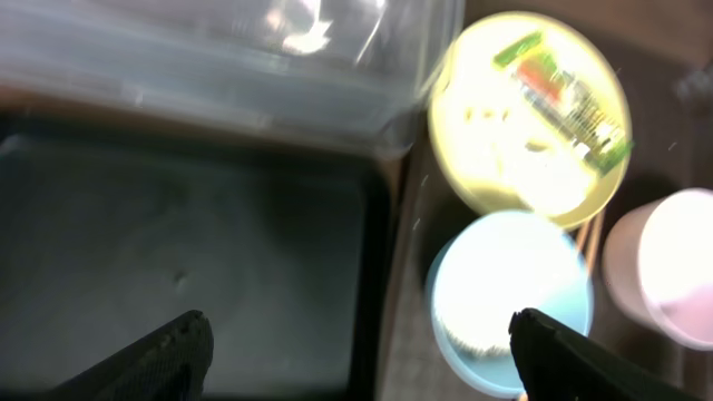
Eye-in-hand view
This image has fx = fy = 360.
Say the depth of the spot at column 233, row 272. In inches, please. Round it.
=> 10
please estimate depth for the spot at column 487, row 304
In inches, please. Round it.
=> 11
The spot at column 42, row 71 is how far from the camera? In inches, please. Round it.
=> 10
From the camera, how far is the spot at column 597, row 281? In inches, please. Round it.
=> 12
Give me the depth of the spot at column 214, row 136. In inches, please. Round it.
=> 10
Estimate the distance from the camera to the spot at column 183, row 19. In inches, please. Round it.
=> 11
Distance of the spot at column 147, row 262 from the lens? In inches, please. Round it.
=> 10
